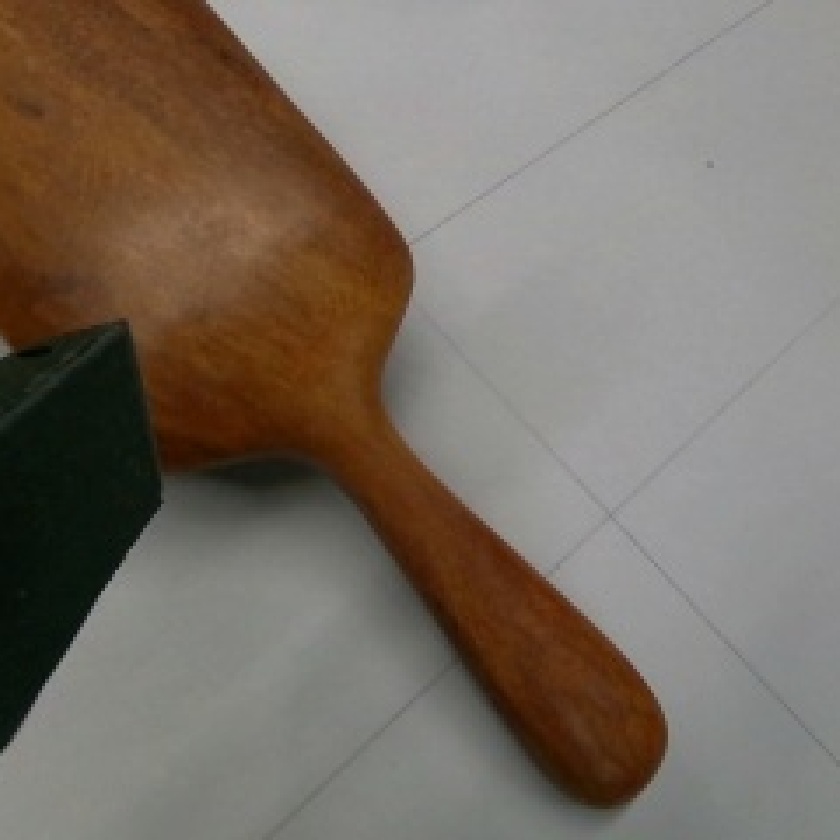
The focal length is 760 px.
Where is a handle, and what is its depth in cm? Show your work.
Position in the image: (572, 698)
Opposite edges: (351, 434), (642, 783)
Size in the image = √((642 − 351)² + (783 − 434)²) = 454 px
Physical size ≈ 9.6 cm
Depth = focal length × physical size ÷ size in the image = 760 × 9.6 ÷ 454 = 16.1 cm
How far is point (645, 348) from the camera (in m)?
0.209
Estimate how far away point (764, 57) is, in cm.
25.2
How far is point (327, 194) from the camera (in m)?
0.168
